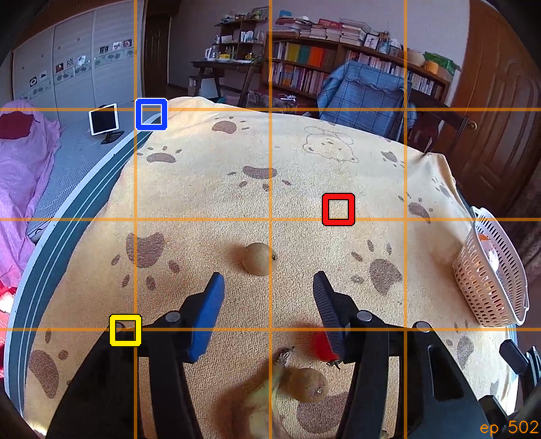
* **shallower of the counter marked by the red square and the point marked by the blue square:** the counter marked by the red square
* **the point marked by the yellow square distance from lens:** 6.2 cm
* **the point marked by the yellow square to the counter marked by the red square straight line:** 22.0 cm
